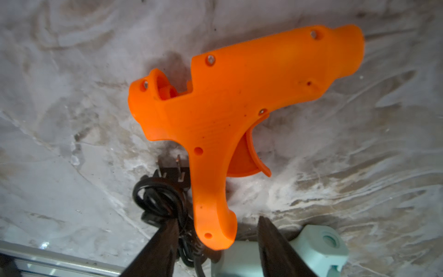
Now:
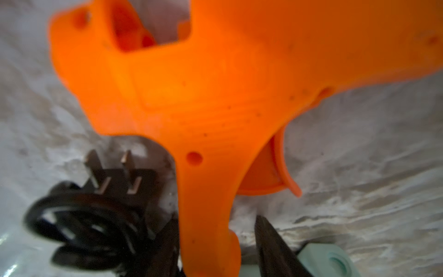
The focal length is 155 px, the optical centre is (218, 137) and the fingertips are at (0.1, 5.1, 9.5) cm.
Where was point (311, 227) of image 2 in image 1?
[305, 209]
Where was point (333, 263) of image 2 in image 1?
[327, 240]
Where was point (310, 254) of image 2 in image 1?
[308, 233]
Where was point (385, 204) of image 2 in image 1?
[360, 187]
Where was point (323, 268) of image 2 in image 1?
[319, 244]
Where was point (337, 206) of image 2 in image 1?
[321, 190]
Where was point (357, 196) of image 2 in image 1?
[335, 182]
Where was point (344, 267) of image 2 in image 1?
[334, 242]
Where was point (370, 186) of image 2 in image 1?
[343, 174]
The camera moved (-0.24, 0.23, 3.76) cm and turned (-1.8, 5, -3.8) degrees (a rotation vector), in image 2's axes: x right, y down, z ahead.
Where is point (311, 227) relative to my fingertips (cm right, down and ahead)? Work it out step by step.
Same point in image 1: (305, 209)
Lens distortion: small
Without the rotation = (305, 209) rotated by (1.8, -5, 3.8) degrees = (283, 205)
Shift in x = 283 - 311 = -28 px
Pixels from centre = 283 - 218 = 65 px
Depth = (focal length · move right - pixels from centre · move ahead) / shift = (155 · (-0.24) - 65 · 3.76) / (-28) = (-37.2 - 244.4) / (-28) = -281.6 / (-28) = 10.1 cm
Right of the camera ≈ 6.1 cm
Down from the camera ≈ 5.5 cm
From the fingertips = (right, down, depth) - fingertips = (6.1, 5.5, 10.1) - (0.1, 5.1, 9.5) = (6.0, 0.4, 0.6) cm
Would closing now pinch that exact spot? no
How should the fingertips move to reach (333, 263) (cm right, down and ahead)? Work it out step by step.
Same point in image 1: (327, 240)
Lens distortion: small
Without the rotation = (327, 240) rotated by (1.8, -5, 3.8) degrees = (300, 234)
Shift in x = 300 - 333 = -33 px
Pixels from centre = 300 - 218 = 82 px
Depth = (focal length · move right - pixels from centre · move ahead) / shift = (155 · (-0.24) - 82 · 3.76) / (-33) = (-37.2 - 308.32) / (-33) = -345.52 / (-33) = 10.5 cm
Right of the camera ≈ 7.9 cm
Down from the camera ≈ 8.0 cm
From the fingertips = (right, down, depth) - fingertips = (7.9, 8.0, 10.5) - (0.1, 5.1, 9.5) = (7.8, 2.9, 1.0) cm
Would closing now pinch that exact spot? no
